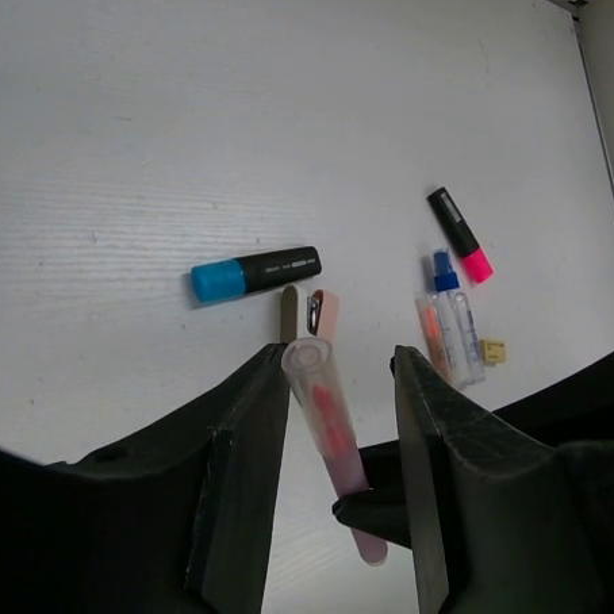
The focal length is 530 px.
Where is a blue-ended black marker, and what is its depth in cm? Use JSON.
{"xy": [227, 279], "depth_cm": 36.6}
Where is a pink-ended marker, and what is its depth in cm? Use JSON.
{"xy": [309, 364], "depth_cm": 13.9}
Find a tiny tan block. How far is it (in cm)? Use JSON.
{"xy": [491, 349], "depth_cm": 53.7}
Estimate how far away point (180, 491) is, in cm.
6.2
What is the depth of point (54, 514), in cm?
4.3
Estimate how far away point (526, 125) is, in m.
0.681
